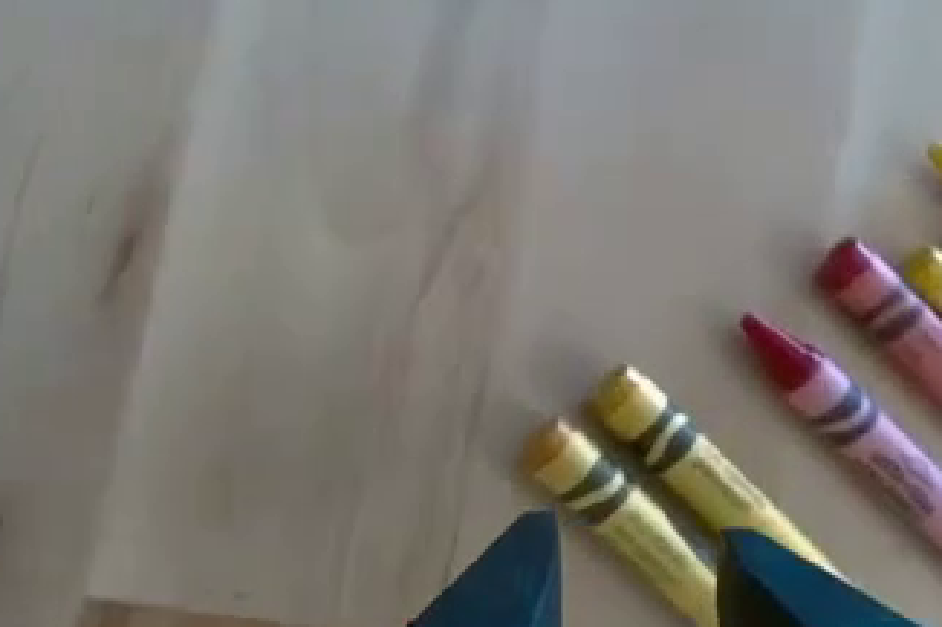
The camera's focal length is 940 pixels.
Measuring horizontal pixel position from the image's left edge, is the outermost yellow crayon at pixel (567, 466) farther from that edge than the red crayon at pixel (824, 397)?
No.
Suppose the outermost yellow crayon at pixel (567, 466) is centered in the frame; which way should the camera turn to center the red crayon at pixel (824, 397) instead, right or left?
Right.
